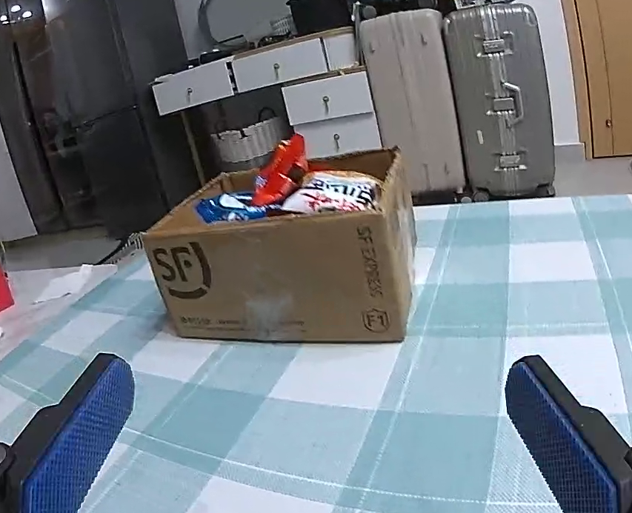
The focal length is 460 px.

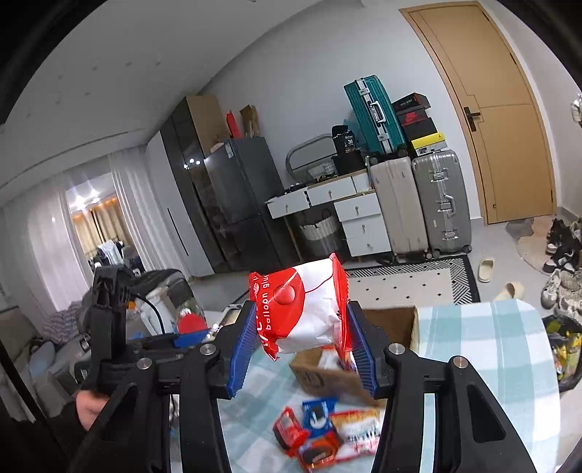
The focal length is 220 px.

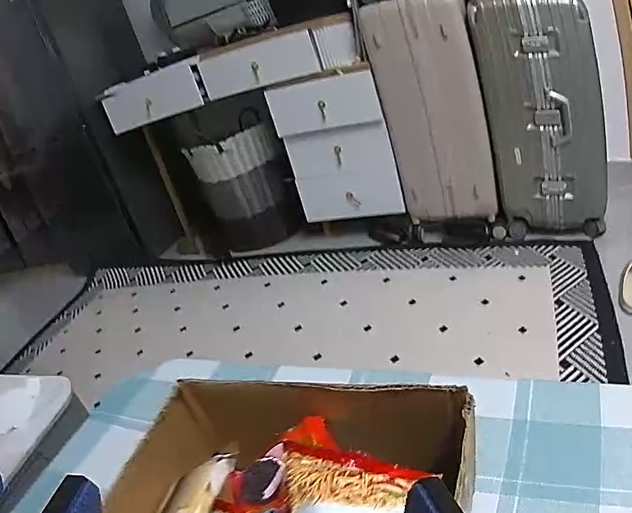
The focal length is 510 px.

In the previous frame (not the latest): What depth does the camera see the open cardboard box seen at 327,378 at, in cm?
34.5

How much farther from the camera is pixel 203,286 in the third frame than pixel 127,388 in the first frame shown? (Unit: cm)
199.0

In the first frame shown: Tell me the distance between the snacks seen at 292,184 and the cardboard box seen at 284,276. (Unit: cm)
8.2

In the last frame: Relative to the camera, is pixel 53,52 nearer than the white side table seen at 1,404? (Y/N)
N

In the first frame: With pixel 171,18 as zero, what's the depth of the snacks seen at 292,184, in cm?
-228.1

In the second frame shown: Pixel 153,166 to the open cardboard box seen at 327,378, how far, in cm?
409.4

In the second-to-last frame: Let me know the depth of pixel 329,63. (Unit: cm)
193.0

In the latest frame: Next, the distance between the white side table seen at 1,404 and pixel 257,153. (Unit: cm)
154.7

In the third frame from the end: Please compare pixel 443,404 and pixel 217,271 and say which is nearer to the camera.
pixel 443,404

